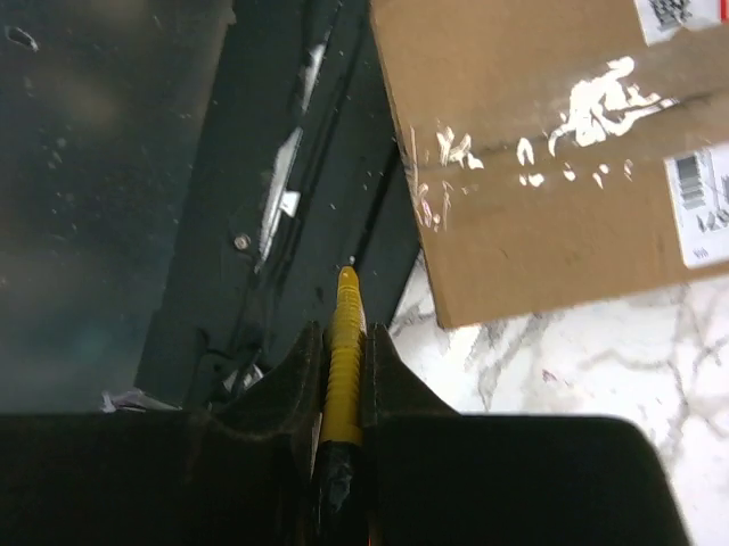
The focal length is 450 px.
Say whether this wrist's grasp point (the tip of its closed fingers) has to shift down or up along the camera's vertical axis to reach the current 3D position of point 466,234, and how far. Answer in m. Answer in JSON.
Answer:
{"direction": "up", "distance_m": 0.037}

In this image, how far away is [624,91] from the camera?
0.168m

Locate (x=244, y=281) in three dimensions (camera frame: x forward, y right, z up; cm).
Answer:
(30.8, -8.5, -0.4)

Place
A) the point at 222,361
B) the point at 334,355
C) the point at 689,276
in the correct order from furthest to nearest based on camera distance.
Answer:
the point at 222,361 → the point at 689,276 → the point at 334,355

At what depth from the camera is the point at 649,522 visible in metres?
0.030

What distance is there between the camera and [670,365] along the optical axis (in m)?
0.282

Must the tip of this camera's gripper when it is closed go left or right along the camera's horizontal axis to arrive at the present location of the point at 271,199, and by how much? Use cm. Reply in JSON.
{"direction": "left", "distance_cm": 5.7}

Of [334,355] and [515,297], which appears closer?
[334,355]

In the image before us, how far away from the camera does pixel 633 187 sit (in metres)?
0.177

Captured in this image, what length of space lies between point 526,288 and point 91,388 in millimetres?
329

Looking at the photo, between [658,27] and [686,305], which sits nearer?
[658,27]

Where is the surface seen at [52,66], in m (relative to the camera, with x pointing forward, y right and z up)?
(0.294, -0.209, 0.139)

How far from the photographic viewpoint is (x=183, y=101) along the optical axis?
0.288 m

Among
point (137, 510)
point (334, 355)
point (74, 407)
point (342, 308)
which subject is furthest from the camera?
point (74, 407)

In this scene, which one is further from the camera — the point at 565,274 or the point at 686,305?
the point at 686,305

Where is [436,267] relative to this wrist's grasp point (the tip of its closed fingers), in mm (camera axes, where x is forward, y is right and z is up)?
(45, 36, 23)

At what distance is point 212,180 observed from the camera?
296mm

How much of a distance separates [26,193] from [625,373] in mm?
428

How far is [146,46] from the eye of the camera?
0.932ft

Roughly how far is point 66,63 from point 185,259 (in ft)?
0.491

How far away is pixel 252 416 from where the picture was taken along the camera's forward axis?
7.5 cm

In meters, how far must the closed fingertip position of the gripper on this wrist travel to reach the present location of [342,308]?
0.009

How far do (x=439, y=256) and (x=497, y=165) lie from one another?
4.4 centimetres

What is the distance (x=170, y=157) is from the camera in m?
0.297

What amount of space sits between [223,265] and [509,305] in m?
0.197

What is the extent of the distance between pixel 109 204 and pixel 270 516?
30.9 centimetres

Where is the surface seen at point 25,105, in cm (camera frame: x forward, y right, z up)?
(30.1, -23.3, 11.6)
